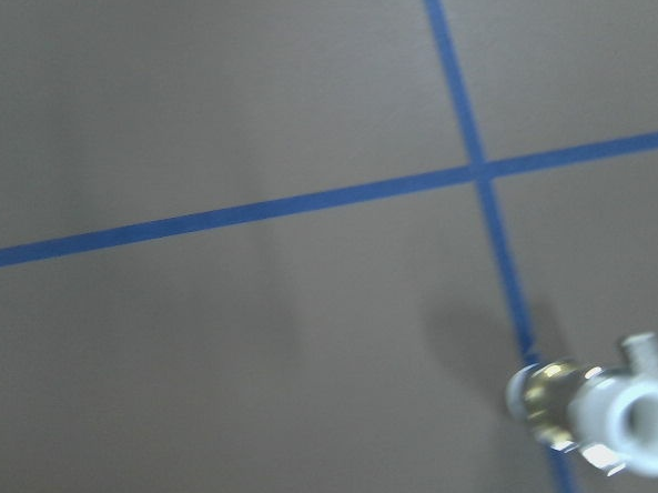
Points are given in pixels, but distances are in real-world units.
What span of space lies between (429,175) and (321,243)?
71 millimetres

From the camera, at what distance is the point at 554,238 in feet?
0.926

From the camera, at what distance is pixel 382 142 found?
28.8 centimetres

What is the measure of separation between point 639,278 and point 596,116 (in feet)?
0.306

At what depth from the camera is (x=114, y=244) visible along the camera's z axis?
282 millimetres

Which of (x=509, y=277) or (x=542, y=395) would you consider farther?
(x=509, y=277)

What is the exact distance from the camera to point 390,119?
28.9 centimetres

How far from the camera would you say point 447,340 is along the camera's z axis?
27.6cm

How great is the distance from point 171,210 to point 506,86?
200 mm

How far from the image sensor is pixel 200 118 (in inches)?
11.38

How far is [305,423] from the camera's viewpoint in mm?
271

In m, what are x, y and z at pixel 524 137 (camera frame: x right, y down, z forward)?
(0.109, -0.061, 0.289)

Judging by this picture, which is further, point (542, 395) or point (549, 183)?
point (549, 183)

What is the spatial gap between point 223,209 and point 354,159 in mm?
77

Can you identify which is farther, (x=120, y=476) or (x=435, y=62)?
(x=435, y=62)

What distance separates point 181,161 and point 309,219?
7.8 cm

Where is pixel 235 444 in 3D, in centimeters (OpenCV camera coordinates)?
(-4.9, 10.4, 27.0)

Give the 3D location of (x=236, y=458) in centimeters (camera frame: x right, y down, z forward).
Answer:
(-4.8, 11.1, 26.9)

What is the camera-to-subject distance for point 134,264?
0.919 ft

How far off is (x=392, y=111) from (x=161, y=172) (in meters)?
0.133

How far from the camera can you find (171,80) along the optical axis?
0.957 ft
